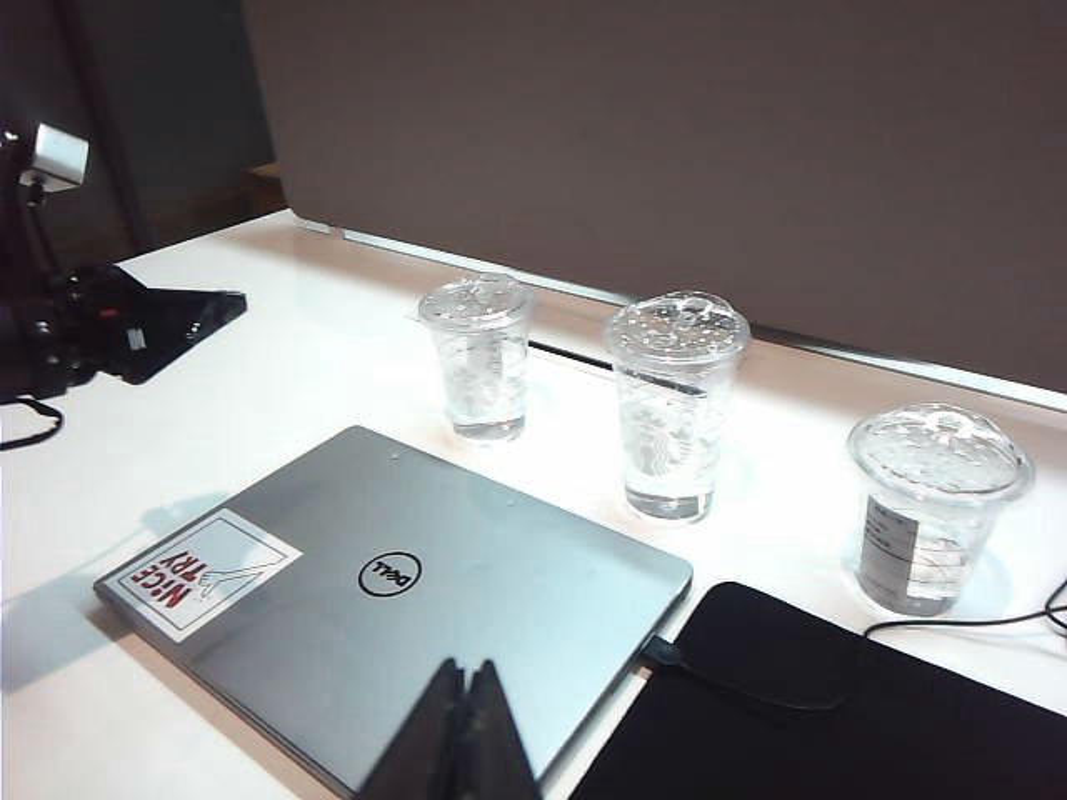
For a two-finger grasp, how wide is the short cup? 8.7 cm
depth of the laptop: 48.0 cm
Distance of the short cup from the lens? 41.1 cm
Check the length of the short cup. 12.3 cm
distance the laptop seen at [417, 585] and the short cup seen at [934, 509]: 30.4 cm
